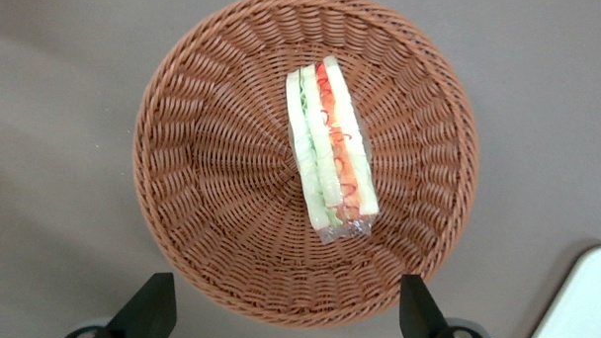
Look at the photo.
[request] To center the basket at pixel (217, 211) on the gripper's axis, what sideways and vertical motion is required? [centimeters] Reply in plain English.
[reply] Aligning the claw with the basket at pixel (217, 211) in the gripper's frame takes 8.6 cm left and 3.6 cm down.
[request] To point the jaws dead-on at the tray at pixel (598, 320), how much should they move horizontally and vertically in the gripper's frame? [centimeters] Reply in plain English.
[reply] The in-plane displacement from the gripper axis to the tray at pixel (598, 320) amounts to 30.2 cm right and 15.3 cm down.
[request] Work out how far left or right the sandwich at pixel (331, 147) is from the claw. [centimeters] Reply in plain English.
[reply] To be in line with the sandwich at pixel (331, 147), the fingertips should slide 2.2 cm right.
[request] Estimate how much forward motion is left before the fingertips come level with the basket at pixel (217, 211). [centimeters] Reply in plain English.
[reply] The forward distance from the fingertips along the approach axis to the basket at pixel (217, 211) is 20.9 cm.
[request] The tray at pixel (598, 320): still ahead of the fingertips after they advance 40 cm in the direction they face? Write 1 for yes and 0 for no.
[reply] 0
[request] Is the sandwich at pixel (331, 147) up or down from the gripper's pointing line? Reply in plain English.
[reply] To aim directly at the sandwich at pixel (331, 147), the end effector must shift, in its own frame, up.
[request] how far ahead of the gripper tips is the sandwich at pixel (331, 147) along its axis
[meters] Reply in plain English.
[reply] Depth-wise, along the approach, the sandwich at pixel (331, 147) lies in front of the fingers by 0.111 m.
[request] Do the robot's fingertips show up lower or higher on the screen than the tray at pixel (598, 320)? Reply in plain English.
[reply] In the camera image, the robot's fingertips appear higher than the tray at pixel (598, 320).
